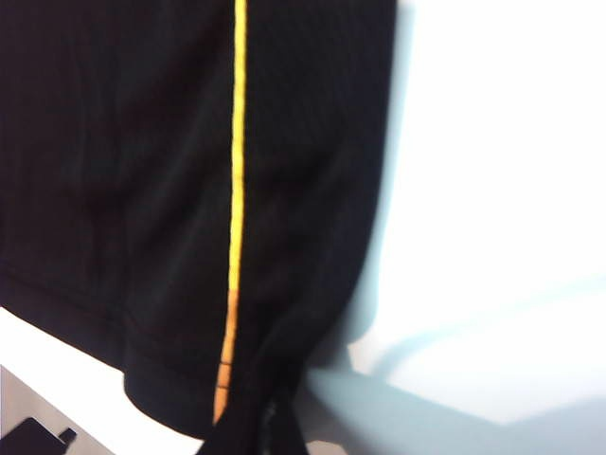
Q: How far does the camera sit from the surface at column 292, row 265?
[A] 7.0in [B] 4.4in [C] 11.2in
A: B
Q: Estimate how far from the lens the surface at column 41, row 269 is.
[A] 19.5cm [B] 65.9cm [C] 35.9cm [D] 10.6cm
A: A
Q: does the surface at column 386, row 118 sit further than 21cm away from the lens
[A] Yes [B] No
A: B
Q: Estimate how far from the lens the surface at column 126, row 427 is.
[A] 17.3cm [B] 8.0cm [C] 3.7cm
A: A
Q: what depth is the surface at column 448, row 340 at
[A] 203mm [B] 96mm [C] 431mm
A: B
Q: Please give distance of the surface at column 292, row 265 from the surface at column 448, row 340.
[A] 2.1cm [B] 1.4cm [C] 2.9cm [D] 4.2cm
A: D
